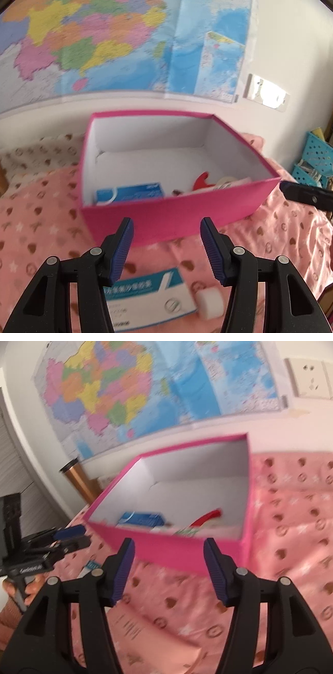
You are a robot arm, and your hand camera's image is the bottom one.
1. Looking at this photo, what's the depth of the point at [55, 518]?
1264 millimetres
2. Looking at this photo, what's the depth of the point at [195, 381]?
247 millimetres
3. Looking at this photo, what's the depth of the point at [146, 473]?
448 millimetres
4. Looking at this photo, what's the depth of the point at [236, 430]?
289 millimetres
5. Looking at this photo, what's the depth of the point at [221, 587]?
71 millimetres
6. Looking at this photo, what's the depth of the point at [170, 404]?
315 millimetres
